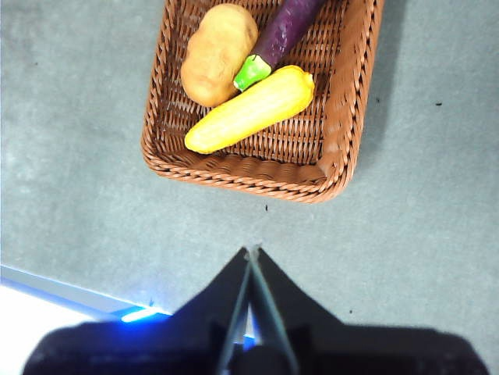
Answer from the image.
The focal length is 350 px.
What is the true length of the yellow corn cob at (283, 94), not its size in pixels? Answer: around 128mm
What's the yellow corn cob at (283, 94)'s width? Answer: 35mm or so.
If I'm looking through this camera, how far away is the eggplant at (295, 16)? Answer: 298mm or so.
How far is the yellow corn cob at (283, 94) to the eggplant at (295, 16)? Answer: About 65mm.
